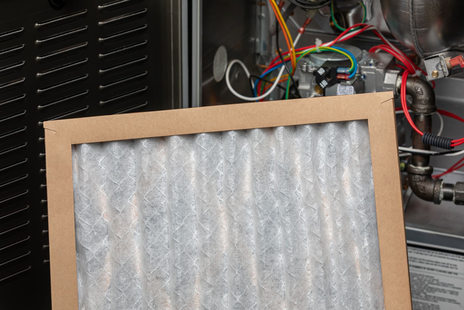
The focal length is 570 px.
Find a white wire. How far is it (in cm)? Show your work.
Pixel: (248, 77)
Edges: (230, 90), (300, 36)
Apparent size = sqrt((300 - 230)^2 + (90 - 36)^2) = 88 px
True size ≈ 11.6 cm
Depth = focal length * true size / apparent size = 570 * 11.6 / 88 = 75.1 cm
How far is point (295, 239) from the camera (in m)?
0.542
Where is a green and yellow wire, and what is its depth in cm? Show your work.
Pixel: (315, 50)
Edges: (287, 79), (343, 51)
Apparent size = sqrt((343 - 287)^2 + (79 - 51)^2) = 63 px
True size ≈ 8.1 cm
Depth = focal length * true size / apparent size = 570 * 8.1 / 63 = 73.3 cm
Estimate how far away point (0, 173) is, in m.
0.590
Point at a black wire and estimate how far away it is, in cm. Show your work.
Pixel: (284, 61)
Edges: (275, 25), (298, 97)
Apparent size = sqrt((298 - 275)^2 + (97 - 25)^2) = 76 px
True size ≈ 9.5 cm
Depth = focal length * true size / apparent size = 570 * 9.5 / 76 = 71.2 cm
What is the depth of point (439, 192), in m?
0.704
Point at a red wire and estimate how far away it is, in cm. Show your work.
Pixel: (405, 104)
Edges: (402, 72), (421, 135)
Apparent size = sqrt((421 - 402)^2 + (135 - 72)^2) = 66 px
True size ≈ 7.8 cm
Depth = focal length * true size / apparent size = 570 * 7.8 / 66 = 67.4 cm
